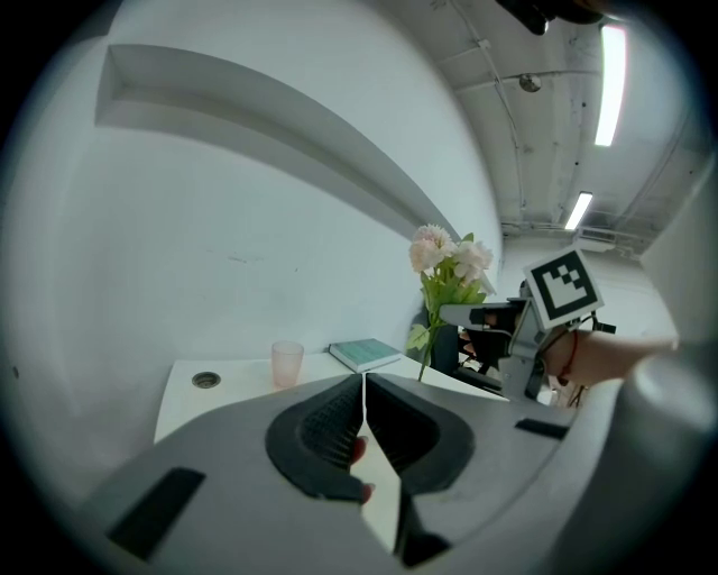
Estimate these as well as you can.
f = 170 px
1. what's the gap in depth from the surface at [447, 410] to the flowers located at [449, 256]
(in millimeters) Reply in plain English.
Depth difference is 145 millimeters.
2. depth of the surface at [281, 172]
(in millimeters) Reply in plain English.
Close to 436 millimeters.
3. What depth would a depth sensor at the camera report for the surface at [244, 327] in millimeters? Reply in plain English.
Looks like 427 millimeters.
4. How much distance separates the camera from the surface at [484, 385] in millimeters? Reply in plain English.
About 620 millimeters from the camera.
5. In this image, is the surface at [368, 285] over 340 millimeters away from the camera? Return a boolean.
true
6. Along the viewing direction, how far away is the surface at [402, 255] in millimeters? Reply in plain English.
I'd estimate 896 millimeters.
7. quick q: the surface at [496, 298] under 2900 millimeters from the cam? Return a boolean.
false
